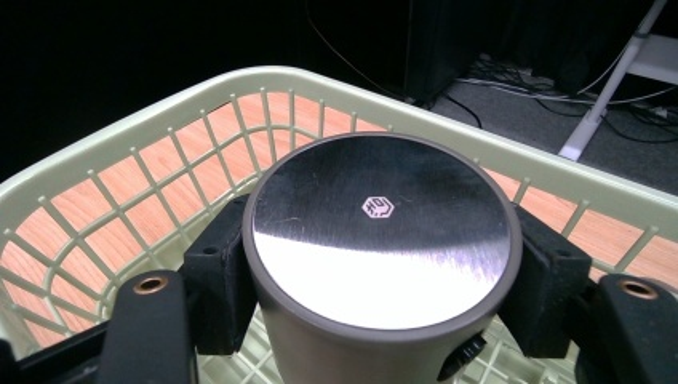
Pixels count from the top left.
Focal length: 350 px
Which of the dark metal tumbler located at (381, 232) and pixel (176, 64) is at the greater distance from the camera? Pixel (176, 64) is more distant.
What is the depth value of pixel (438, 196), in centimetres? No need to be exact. The depth is 8 cm.
